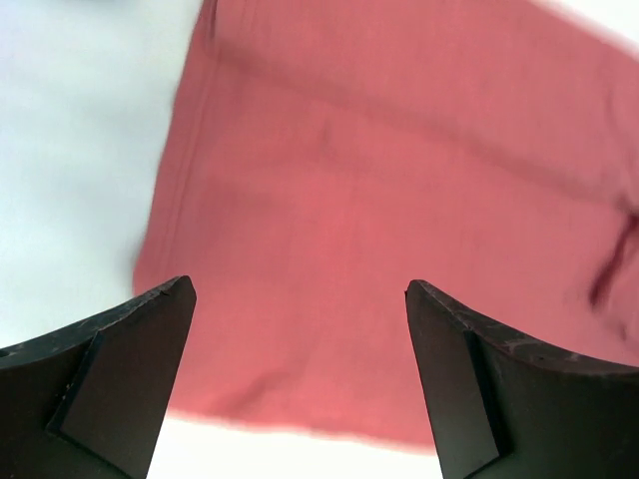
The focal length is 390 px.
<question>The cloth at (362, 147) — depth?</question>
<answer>27.8cm</answer>
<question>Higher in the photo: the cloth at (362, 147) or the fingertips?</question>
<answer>the cloth at (362, 147)</answer>
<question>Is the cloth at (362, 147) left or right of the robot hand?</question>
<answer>right</answer>
